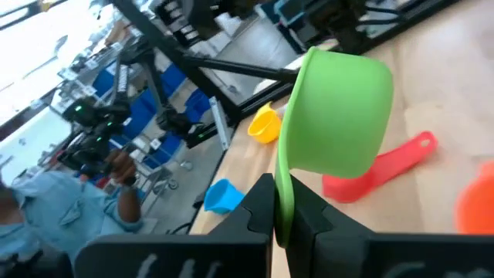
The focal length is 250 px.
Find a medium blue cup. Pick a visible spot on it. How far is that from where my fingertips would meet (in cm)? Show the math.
Where the fingertips would meet: pixel (272, 183), depth ~ 10.9 cm
Medium blue cup: pixel (224, 198), depth ~ 43.6 cm
Forward = object depth - fingertip depth = 43.6 - 10.9 = 32.7 cm
Right of the fingertips ~ -5.2 cm
Down from the fingertips ~ 8.0 cm
Distance = sqrt(forward**2 + right**2 + down**2) = sqrt(32.7**2 + (-5.2)**2 + 8.0**2) = 34.1 cm
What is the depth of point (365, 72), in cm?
11.4
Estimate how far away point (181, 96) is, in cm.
382.4
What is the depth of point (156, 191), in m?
3.397
